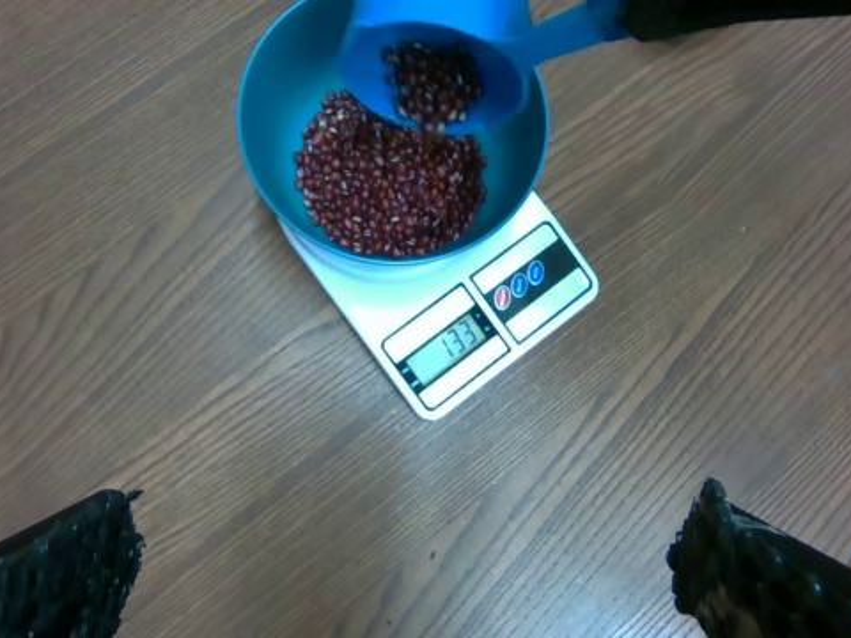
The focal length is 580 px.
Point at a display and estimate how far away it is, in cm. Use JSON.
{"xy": [461, 335], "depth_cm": 37.7}
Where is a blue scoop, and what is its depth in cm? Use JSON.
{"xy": [484, 25], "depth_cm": 22.6}
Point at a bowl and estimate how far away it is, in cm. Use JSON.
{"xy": [293, 73], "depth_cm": 33.8}
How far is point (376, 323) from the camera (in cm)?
36.9
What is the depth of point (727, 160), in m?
0.429
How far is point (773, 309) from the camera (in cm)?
41.1
